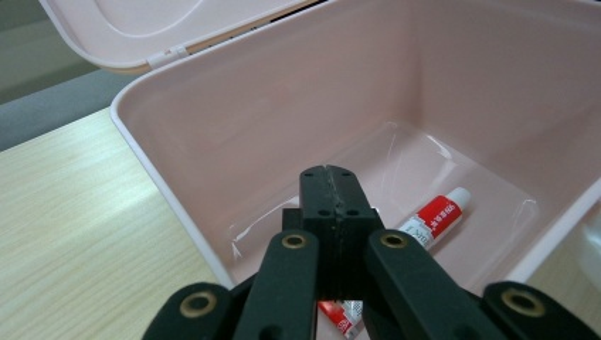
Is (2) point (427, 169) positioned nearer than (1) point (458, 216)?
No

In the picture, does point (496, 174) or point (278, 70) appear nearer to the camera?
point (278, 70)

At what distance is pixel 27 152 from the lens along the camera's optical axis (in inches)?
13.78

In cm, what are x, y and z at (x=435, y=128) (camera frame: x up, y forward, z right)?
(4.0, 29.1, 12.9)

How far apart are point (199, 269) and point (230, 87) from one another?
0.425 feet

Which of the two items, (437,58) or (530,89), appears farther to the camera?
(437,58)

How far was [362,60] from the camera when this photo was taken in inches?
10.26

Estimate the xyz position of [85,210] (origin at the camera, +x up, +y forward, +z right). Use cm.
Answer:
(-3.6, 27.3, -19.2)

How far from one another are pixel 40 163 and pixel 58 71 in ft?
3.778

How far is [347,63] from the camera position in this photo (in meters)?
0.254

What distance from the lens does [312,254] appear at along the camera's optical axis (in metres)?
0.067

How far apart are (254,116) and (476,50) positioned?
0.174 metres

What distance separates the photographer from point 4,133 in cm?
158.5

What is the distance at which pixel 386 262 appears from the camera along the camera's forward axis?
6.4 centimetres

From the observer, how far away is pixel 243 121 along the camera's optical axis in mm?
221

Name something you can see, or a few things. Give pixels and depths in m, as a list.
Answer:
- red-and-white tube (437, 217): 0.214 m

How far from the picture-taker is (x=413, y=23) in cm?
26.0

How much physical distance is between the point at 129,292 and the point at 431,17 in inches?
12.13
